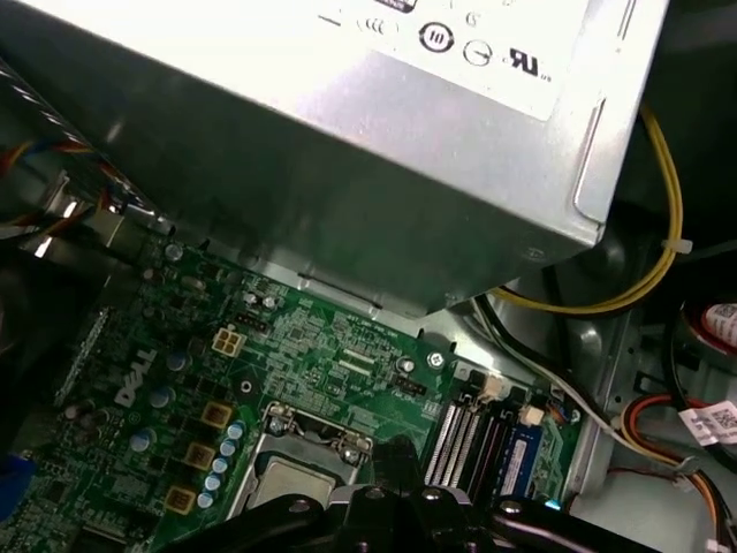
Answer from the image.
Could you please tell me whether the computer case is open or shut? The computer case is open.
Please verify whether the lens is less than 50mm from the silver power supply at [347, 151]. No
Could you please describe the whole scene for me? The photo looks into an opened Dell desktop computer, with a green circuit board below a large silver metal power supply. A processor, memory slots and several coloured cables are visible. Dark gripper parts reach in from the bottom edge.
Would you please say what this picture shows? It shows the inside of a desktop computer, with a gripper reaching in near the processor and memory slots.
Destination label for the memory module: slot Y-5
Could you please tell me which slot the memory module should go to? Slot Y-5
